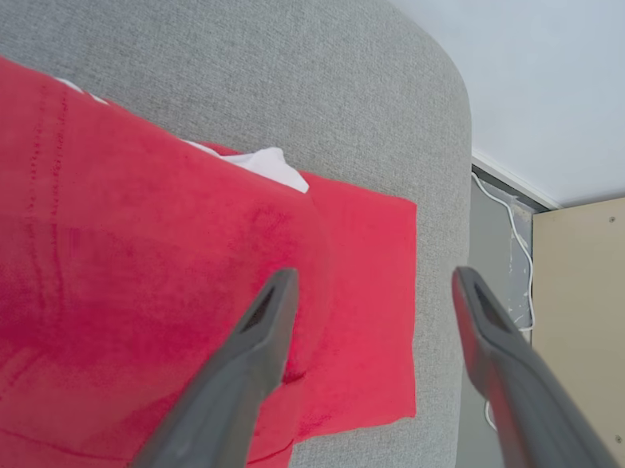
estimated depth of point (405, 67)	0.35 m
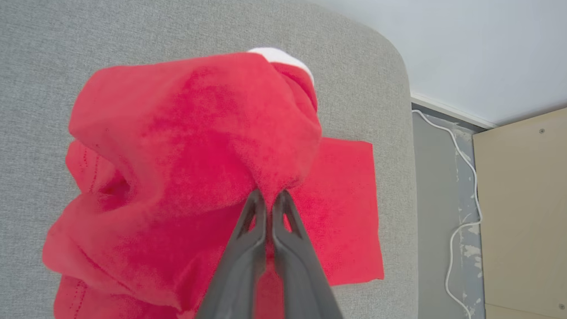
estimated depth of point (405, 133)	0.40 m
